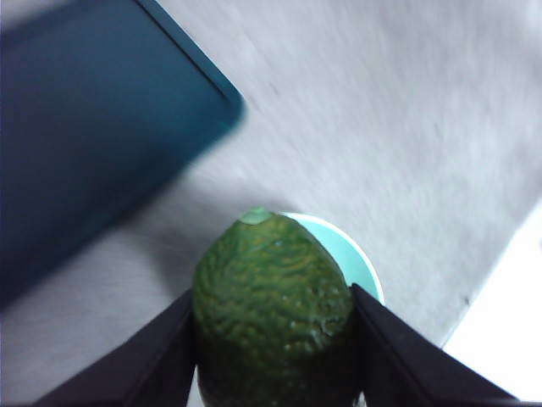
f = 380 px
(1) Camera-to-spot at [378, 216] range (cm)? A rough figure will do.
Solution: ~33 cm.
(2) Work out how far the avocado at [273, 306] is from the camera's viewpoint. Answer in cm. A rough figure will do.
Solution: ~9 cm.
(3) What depth would a depth sensor at the camera report for the spot at [469, 218] (cm)? A rough figure will do.
Solution: ~36 cm.
(4) I want the one farther from the camera, the spot at [369, 211] or the spot at [459, 111].
Solution: The spot at [459, 111].
(5) Give me the range from the camera to the spot at [456, 115]. Answer in cm. A rough figure will do.
Solution: ~39 cm.
(6) Is the spot at [8, 257] in front of the spot at [268, 82], as seen from the camera?
Solution: Yes.
(7) In the actual world, the spot at [268, 82] is how far from the avocado at [273, 306] (cm)? A rough figure will do.
Solution: ~28 cm.
